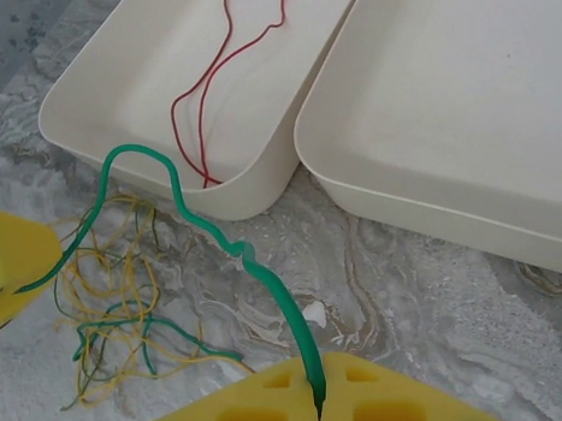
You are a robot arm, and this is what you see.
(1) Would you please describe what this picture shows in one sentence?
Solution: Yellow gripper fingers hold a green cord above a grey marbled surface, with a tangle of yellow and green strands on the left and two off-white trays behind, one of which has red cord in it.
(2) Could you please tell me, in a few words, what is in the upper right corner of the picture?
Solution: An empty off-white tray.
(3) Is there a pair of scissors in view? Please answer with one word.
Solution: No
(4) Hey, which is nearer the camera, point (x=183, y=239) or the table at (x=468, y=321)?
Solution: table at (x=468, y=321)
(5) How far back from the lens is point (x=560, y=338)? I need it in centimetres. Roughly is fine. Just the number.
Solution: 30
